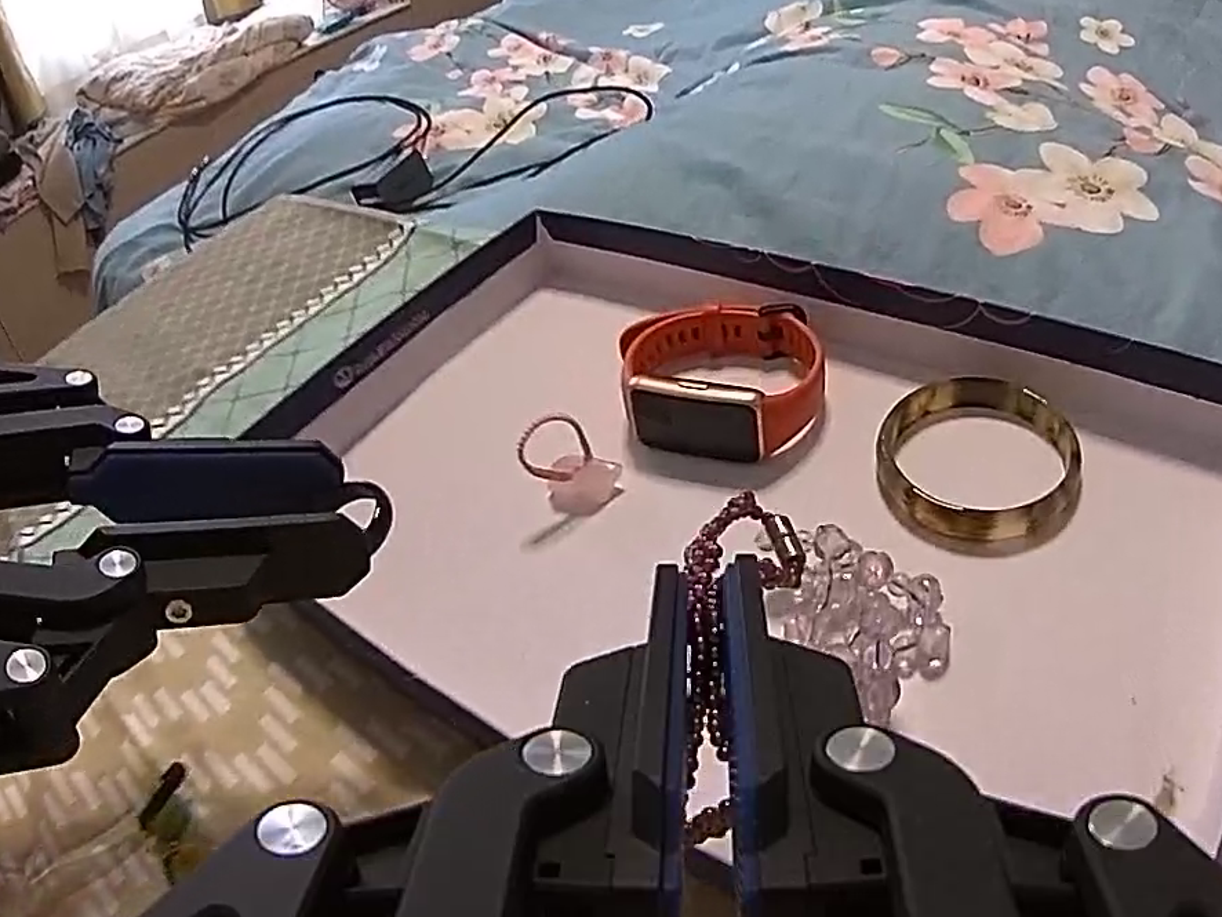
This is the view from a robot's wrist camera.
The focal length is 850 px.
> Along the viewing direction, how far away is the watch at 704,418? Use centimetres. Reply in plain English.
From the viewpoint of this photo, the watch at 704,418 is 25.5 cm away.
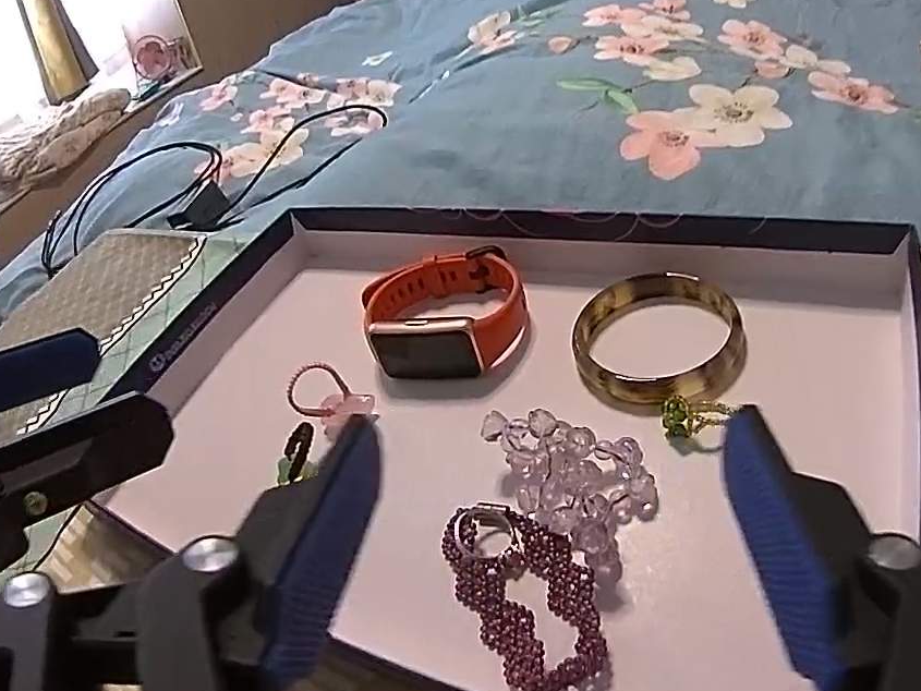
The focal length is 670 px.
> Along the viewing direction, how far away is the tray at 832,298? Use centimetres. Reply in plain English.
From the viewpoint of this photo, the tray at 832,298 is 24.0 cm away.
